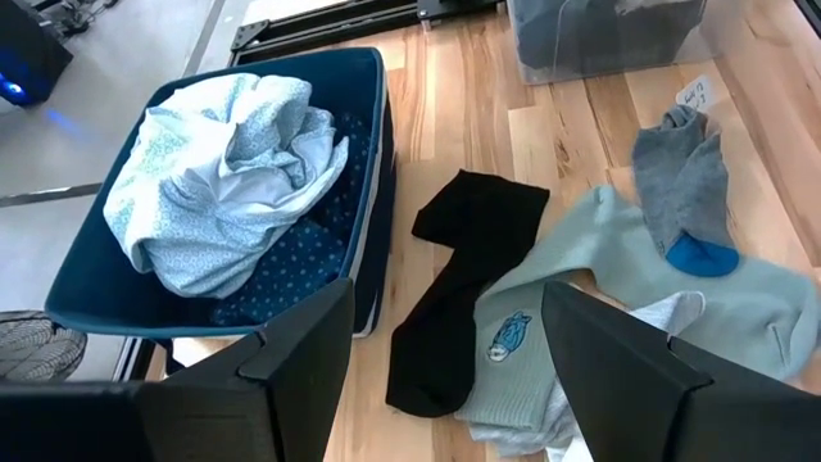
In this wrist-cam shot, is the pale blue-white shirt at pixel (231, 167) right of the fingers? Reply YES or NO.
NO
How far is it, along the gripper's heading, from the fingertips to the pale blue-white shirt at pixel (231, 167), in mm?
Roughly 240 millimeters.
